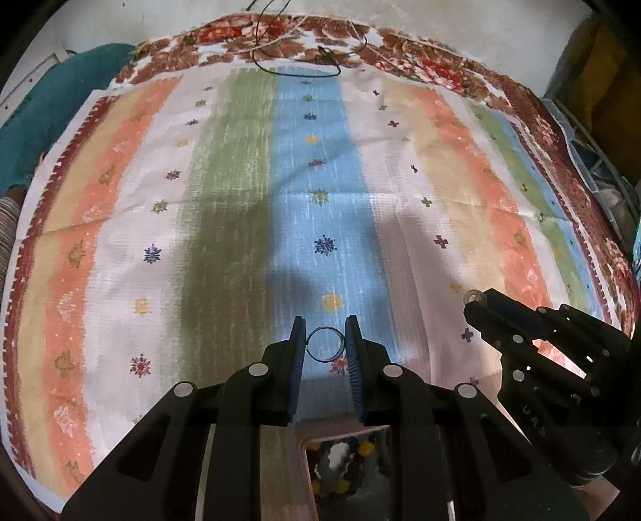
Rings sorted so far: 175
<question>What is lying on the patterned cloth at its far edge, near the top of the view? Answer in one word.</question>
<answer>Cable</answer>
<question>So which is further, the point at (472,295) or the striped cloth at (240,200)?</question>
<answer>striped cloth</answer>
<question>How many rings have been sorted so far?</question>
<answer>So far, 175 rings have been sorted.</answer>
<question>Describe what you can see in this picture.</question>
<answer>Black gripper arms holding a small ring reach over a cloth with colourful stripes and scattered leaf and flower motifs, with a dark cable lying at its far end.</answer>
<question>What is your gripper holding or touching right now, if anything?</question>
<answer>It is holding a thin metal ring between its jaw tips.</answer>
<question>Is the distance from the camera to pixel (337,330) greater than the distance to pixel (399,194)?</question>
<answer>no</answer>
